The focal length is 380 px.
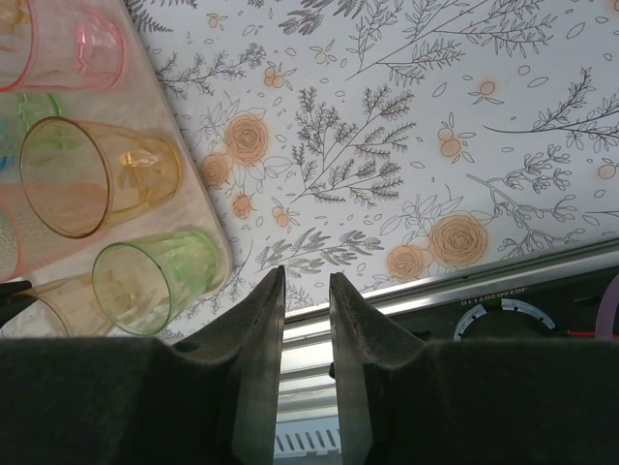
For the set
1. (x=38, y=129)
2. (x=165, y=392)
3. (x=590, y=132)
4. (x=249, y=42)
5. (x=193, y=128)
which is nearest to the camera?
(x=165, y=392)

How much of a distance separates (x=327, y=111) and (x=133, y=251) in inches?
7.42

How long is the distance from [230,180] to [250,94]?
72 millimetres

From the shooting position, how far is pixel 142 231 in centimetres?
36.1

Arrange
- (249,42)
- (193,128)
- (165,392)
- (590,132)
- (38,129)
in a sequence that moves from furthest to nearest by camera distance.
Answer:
(193,128)
(249,42)
(38,129)
(590,132)
(165,392)

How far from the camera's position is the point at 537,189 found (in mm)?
248

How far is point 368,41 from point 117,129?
18.9 centimetres

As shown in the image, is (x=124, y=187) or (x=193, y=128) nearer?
(x=124, y=187)

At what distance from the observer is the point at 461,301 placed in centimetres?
27.7

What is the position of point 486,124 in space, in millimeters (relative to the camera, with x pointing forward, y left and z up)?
(250, -116, 70)

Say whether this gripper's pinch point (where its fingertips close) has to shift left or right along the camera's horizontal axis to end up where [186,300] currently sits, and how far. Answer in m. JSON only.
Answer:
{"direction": "left", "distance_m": 0.093}

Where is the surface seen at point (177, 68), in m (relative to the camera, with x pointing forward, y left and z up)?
(0.315, 0.112, 0.135)

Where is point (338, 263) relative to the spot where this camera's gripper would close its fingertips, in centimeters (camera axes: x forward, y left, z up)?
(15.7, -2.4, -0.7)

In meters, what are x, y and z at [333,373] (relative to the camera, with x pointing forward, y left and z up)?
(0.330, -0.019, -0.124)

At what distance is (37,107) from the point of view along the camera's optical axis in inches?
14.07

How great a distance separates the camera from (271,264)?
32.7 centimetres

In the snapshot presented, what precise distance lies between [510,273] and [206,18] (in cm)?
29.8

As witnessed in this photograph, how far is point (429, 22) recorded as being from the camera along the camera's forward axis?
0.247 m

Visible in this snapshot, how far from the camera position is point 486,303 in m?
0.265

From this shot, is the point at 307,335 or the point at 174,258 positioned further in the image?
the point at 307,335

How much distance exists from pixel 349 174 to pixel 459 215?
8.5 cm

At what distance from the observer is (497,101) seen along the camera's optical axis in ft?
0.802

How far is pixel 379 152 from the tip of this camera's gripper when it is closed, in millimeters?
157

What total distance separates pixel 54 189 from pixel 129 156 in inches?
2.92

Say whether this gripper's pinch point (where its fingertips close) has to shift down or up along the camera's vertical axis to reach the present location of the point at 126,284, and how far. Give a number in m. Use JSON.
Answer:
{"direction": "down", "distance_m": 0.024}

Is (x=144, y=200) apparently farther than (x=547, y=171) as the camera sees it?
Yes

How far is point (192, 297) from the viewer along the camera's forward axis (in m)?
0.299
